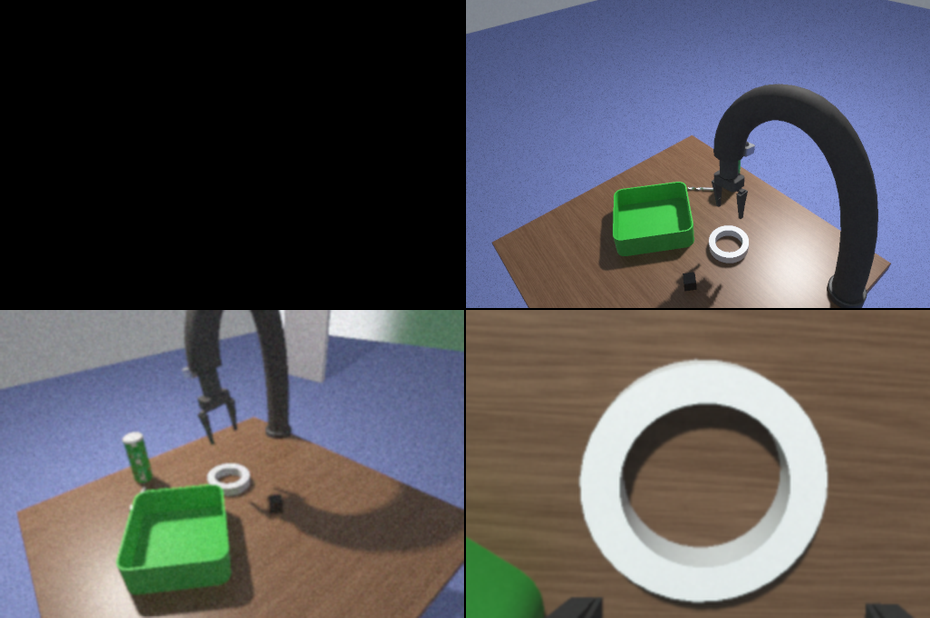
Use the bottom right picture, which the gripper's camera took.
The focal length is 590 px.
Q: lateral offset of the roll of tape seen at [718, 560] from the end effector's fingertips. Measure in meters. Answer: Left: 0.008m.
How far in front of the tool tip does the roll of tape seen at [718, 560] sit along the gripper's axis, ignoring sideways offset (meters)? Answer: About 0.122m.
